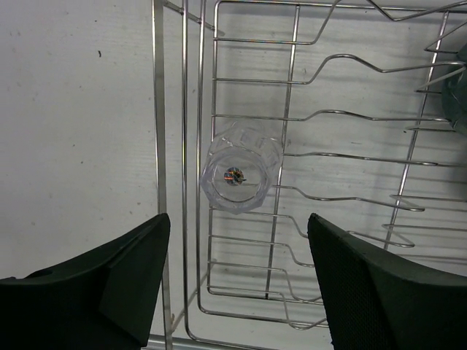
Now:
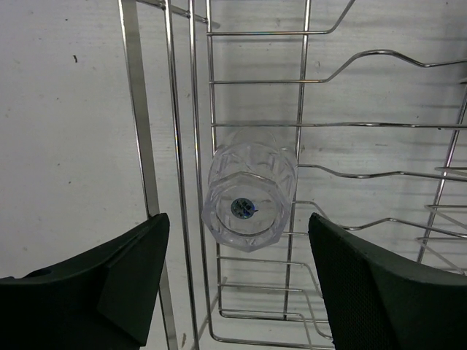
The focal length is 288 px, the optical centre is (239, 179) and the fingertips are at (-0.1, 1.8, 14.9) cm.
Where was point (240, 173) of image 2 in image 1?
[234, 147]
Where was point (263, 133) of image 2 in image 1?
[255, 123]
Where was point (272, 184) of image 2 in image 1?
[259, 158]
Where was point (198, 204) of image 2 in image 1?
[197, 187]
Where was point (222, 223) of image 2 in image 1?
[216, 190]
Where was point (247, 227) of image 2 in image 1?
[236, 195]
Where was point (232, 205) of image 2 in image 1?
[225, 173]
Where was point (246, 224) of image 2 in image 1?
[235, 193]
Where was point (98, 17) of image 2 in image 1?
[123, 20]
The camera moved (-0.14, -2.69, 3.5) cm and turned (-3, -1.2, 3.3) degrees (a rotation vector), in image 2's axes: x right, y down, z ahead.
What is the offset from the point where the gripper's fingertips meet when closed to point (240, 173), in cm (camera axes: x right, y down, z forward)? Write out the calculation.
Match in image 1: (234, 147)
Lens distortion: small
Corrected for the turn = (234, 147) rotated by (3, 1.2, -3.3) degrees = (238, 132)
Disparity in y = 132 - 173 = -41 px
Pixels from centre = 132 - 179 = -47 px
Depth = (focal length * move down - pixels from centre * move ahead) / disparity = (288 * (-2.69) - (-47) * 3.5) / (-41) = (-774.72 - (-164.5)) / (-41) = -610.22 / (-41) = 14.9 cm
Right of the camera = (x - centre x) * depth / focal length = (240 - 239) * 14.9 / 288 = 0.1 cm
Down from the camera = (y - centre y) * depth / focal length = (173 - 179) * 14.9 / 288 = -0.3 cm
From the fingertips = (right, down, depth) - fingertips = (0.1, -0.3, 14.9) - (-0.1, 1.8, 14.9) = (0.2, -2.1, 0.0) cm
Would closing now pinch that exact spot? no
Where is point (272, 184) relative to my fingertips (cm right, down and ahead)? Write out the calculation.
Match in image 1: (259, 158)
Lens distortion: small
Corrected for the turn = (259, 158) rotated by (3, 1.2, -3.3) degrees = (264, 141)
Disparity in y = 141 - 184 = -43 px
Pixels from centre = 141 - 179 = -38 px
Depth = (focal length * move down - pixels from centre * move ahead) / disparity = (288 * (-2.69) - (-38) * 3.5) / (-43) = (-774.72 - (-133)) / (-43) = -641.72 / (-43) = 14.9 cm
Right of the camera = (x - centre x) * depth / focal length = (272 - 239) * 14.9 / 288 = 1.7 cm
Down from the camera = (y - centre y) * depth / focal length = (184 - 179) * 14.9 / 288 = 0.3 cm
From the fingertips = (right, down, depth) - fingertips = (1.7, 0.3, 14.9) - (-0.1, 1.8, 14.9) = (1.8, -1.5, 0.0) cm
Would closing now pinch that exact spot? maybe
